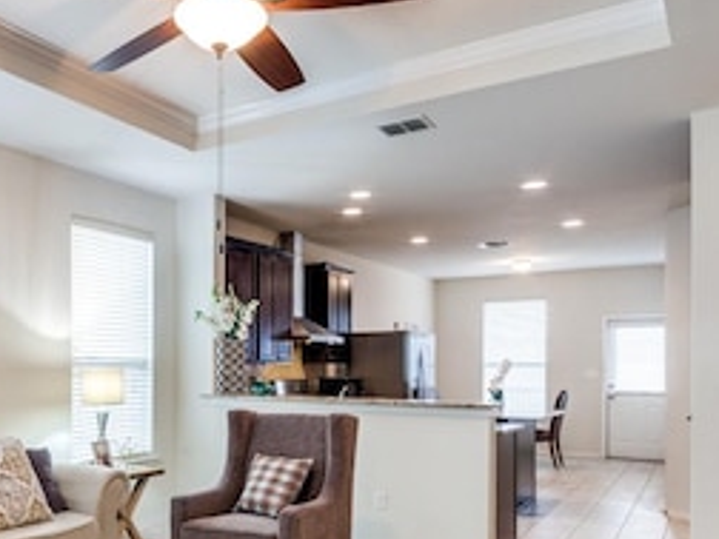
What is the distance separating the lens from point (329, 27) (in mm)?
3620

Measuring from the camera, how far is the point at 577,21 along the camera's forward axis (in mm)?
3721

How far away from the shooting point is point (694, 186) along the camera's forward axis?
14.7 feet

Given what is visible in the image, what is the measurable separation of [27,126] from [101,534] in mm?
2298

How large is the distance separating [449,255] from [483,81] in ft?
18.8

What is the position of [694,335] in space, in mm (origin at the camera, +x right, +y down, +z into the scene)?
(1685, 388, 4411)

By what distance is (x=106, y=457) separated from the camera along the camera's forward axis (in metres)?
4.28

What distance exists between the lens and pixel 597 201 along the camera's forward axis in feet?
22.1

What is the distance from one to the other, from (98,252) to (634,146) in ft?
11.4

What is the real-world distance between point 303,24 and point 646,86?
167cm

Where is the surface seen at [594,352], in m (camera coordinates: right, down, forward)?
(3.05, 1.22, 11.11)

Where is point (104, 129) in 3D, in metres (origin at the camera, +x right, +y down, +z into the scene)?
(-1.47, -0.79, 4.14)

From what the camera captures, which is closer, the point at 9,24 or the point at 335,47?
the point at 9,24

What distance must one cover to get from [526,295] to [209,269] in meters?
6.86

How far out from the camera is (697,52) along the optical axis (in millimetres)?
3684

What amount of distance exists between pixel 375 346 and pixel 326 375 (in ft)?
1.92

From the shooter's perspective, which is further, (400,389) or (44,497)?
(400,389)

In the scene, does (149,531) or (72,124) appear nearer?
(72,124)

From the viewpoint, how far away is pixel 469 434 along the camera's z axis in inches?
188

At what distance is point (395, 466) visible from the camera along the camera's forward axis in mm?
4969

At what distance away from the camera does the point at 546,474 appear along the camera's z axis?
9.16m

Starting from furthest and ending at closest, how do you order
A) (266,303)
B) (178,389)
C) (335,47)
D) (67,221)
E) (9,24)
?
(266,303) > (178,389) > (67,221) > (335,47) > (9,24)

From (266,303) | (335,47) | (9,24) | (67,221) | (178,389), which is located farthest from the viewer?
(266,303)
